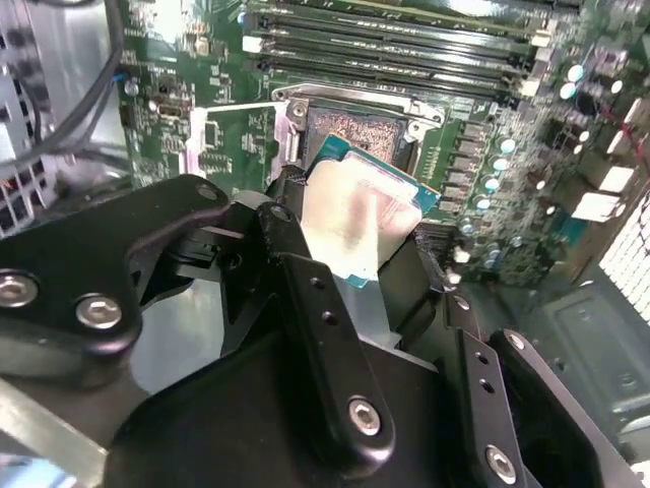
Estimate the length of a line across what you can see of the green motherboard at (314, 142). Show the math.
Real span ≈ 30.3 cm
Edge pixels: (128, 142), (632, 142)
Apparent span = 632 - 128 = 504 px
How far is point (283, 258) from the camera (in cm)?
9.0
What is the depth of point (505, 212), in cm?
27.6
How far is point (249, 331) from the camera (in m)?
0.095
